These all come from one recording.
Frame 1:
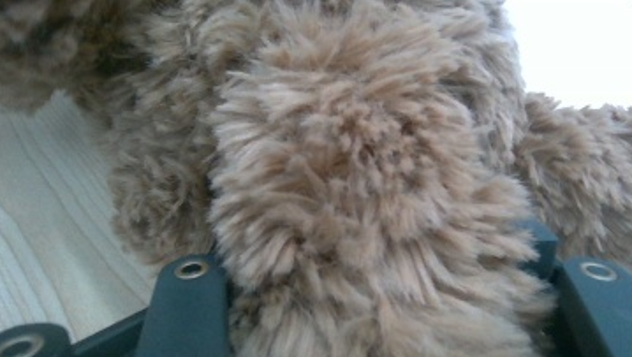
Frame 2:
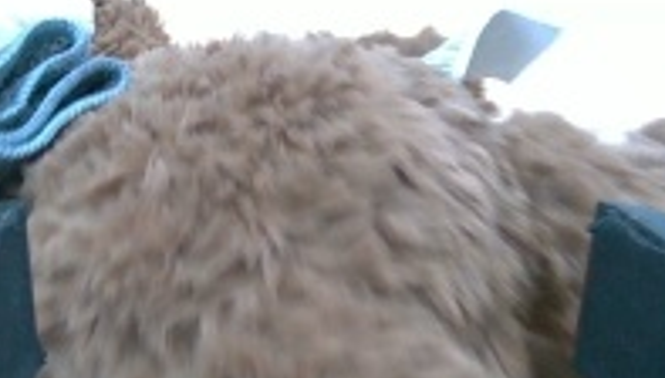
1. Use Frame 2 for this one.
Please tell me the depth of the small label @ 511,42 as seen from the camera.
14.2 in
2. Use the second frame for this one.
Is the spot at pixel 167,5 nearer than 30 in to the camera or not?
Yes
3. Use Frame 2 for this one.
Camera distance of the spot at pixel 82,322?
5.6 in
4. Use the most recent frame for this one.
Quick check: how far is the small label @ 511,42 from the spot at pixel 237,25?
5.5 in
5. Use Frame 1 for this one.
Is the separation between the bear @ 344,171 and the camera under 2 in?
No
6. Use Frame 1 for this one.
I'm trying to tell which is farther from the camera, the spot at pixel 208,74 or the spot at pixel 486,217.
The spot at pixel 208,74
